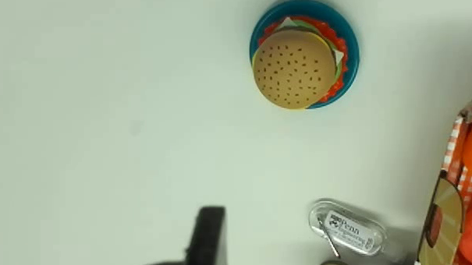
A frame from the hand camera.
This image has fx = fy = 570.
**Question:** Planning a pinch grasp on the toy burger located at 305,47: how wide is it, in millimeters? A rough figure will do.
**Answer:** 94 millimeters

